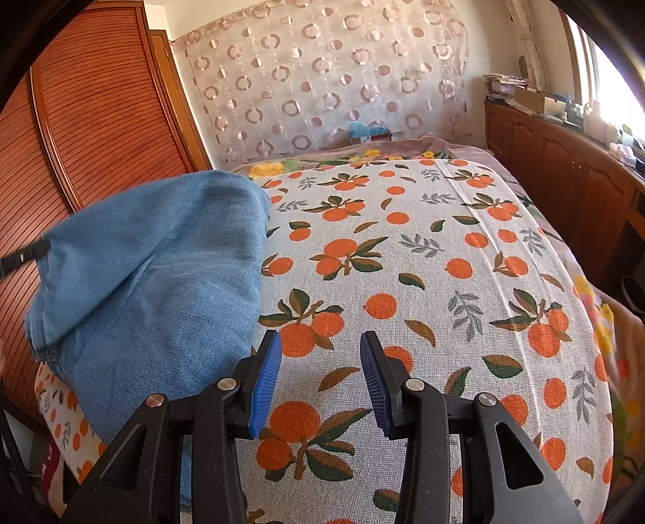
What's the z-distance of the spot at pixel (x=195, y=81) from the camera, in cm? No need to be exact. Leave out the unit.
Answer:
143
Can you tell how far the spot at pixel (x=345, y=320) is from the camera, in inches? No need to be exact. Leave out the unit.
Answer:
6
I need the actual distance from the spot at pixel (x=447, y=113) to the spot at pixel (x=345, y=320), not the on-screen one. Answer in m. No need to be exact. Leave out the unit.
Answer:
2.05
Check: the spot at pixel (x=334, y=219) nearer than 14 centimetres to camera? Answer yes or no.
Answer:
no
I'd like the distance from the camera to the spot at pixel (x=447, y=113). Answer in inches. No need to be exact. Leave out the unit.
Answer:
57
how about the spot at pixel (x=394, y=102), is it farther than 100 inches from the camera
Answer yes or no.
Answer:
no
